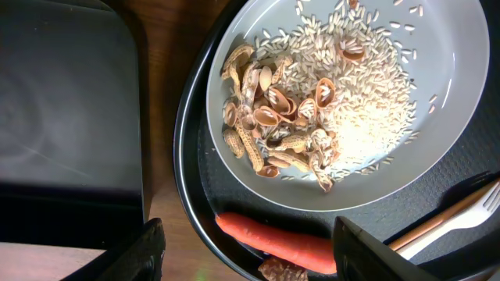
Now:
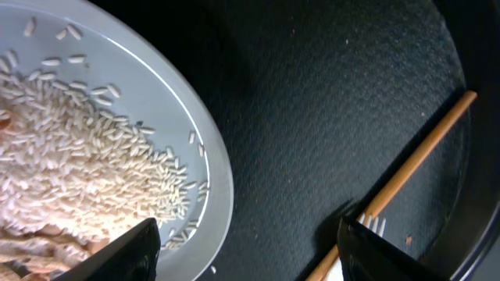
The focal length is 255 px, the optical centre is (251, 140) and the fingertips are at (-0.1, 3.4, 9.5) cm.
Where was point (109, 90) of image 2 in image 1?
[412, 53]
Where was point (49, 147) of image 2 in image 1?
[371, 79]
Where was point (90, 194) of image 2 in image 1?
[370, 117]
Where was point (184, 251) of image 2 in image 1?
[370, 178]
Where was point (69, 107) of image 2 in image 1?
[387, 56]
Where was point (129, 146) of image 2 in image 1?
[400, 93]
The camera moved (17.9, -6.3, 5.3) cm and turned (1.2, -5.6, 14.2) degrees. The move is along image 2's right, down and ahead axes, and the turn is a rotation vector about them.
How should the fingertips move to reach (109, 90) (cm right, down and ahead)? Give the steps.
Match in image 1: (412, 53)
Lens distortion: small
Without the rotation = (412, 53) rotated by (-1.2, 5.6, -14.2) degrees = (419, 11)
Disparity in x = 419 - 109 = 310 px
Pixels from centre = 419 - 251 = 168 px
Depth = (focal length · move right - pixels from centre · move ahead) / disparity = (255 · 17.9 - 168 · 5.3) / 310 = (4564.5 - 890.4) / 310 = 3674.1 / 310 = 11.9 cm
Right of the camera = (x - centre x) · depth / focal length = (109 - 251) · 11.9 / 255 = -6.6 cm
Down from the camera = (y - centre y) · depth / focal length = (90 - 140) · 11.9 / 255 = -2.3 cm
From the fingertips = (right, down, depth) - fingertips = (-6.6, -2.3, 11.9) - (-0.1, 3.4, 9.5) = (-6.5, -5.7, 2.4) cm
Would closing now pinch that exact spot? no
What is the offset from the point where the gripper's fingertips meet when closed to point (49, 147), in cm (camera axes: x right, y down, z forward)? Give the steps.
Match in image 1: (371, 79)
Lens distortion: small
Without the rotation = (371, 79) rotated by (-1.2, 5.6, -14.2) degrees = (383, 50)
Disparity in x = 383 - 49 = 334 px
Pixels from centre = 383 - 251 = 132 px
Depth = (focal length · move right - pixels from centre · move ahead) / disparity = (255 · 17.9 - 132 · 5.3) / 334 = (4564.5 - 699.6) / 334 = 3864.9 / 334 = 11.6 cm
Right of the camera = (x - centre x) · depth / focal length = (49 - 251) · 11.6 / 255 = -9.2 cm
Down from the camera = (y - centre y) · depth / focal length = (147 - 140) · 11.6 / 255 = 0.3 cm
From the fingertips = (right, down, depth) - fingertips = (-9.2, 0.3, 11.6) - (-0.1, 3.4, 9.5) = (-9.1, -3.1, 2.1) cm
Would closing now pinch that exact spot? no
